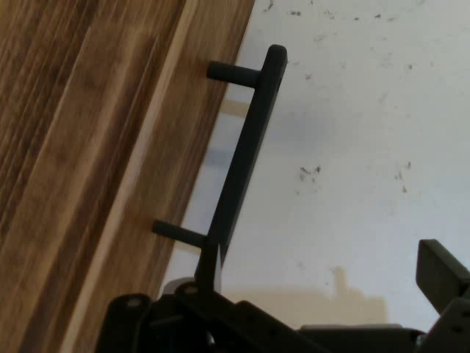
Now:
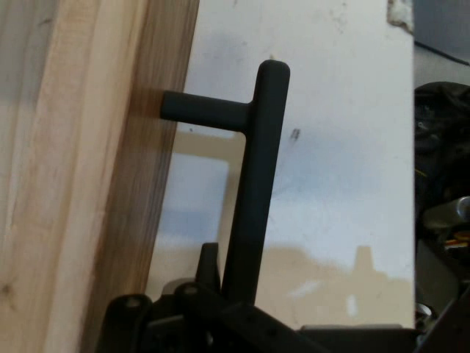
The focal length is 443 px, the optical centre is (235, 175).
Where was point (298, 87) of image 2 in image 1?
out of view
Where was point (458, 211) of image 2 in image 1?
out of view
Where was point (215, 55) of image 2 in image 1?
out of view
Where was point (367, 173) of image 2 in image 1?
out of view
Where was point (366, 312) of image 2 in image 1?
out of view
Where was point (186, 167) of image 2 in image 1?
out of view
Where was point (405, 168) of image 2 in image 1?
out of view
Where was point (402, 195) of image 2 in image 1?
out of view
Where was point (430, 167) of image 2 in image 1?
out of view
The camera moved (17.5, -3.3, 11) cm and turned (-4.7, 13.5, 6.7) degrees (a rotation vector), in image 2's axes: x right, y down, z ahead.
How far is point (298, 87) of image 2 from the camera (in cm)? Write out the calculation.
Match in image 1: out of view, so can't triangulate
Depth ≈ 27.0 cm
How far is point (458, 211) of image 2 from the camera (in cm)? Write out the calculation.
Match in image 1: out of view, so can't triangulate
Depth ≈ 62.2 cm
